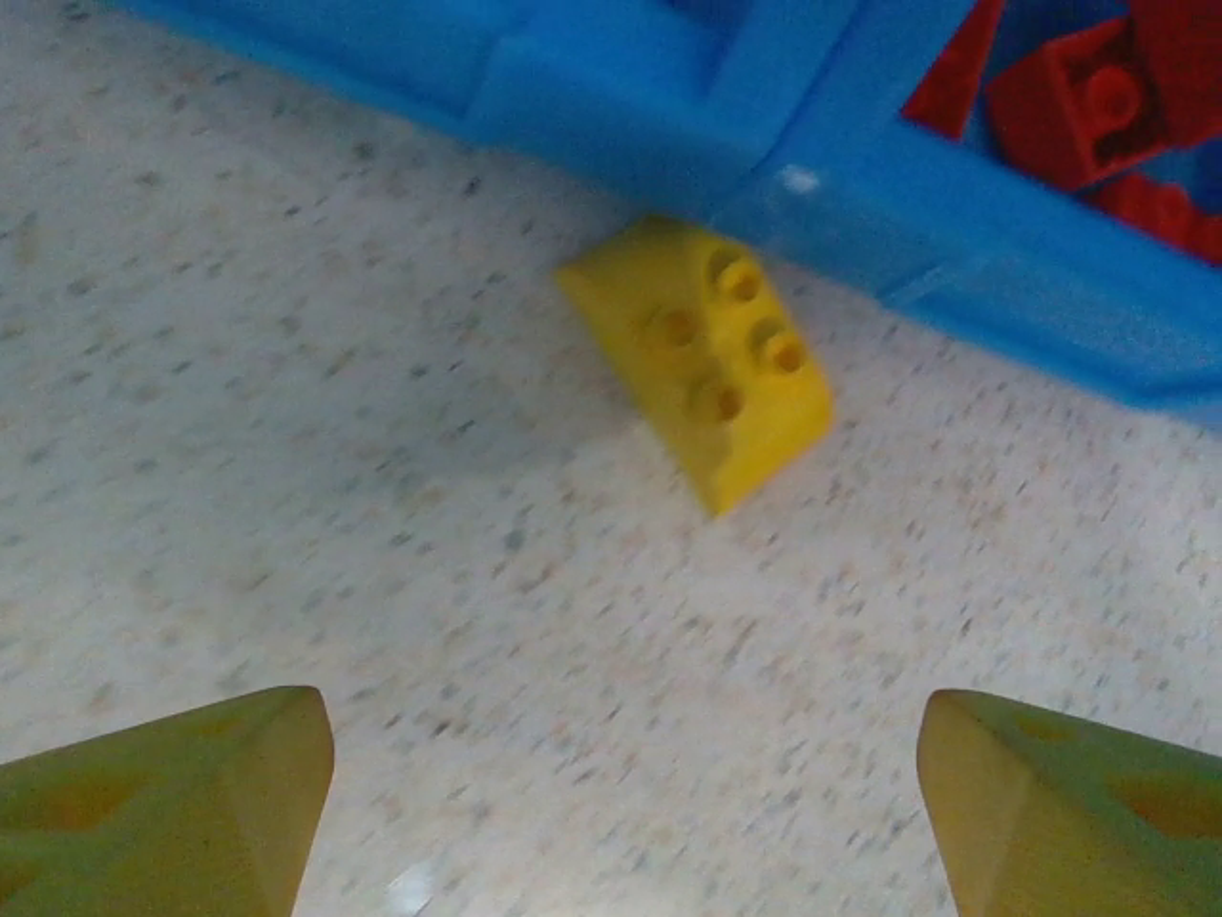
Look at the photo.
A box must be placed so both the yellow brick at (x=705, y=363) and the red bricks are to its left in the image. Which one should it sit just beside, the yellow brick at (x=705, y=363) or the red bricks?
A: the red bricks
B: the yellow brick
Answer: A
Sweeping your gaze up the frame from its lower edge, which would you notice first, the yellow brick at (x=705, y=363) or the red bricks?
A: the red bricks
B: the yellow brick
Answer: B
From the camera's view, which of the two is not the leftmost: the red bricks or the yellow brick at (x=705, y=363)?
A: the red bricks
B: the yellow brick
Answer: A
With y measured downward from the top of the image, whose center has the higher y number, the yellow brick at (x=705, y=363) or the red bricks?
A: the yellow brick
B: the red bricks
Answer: A
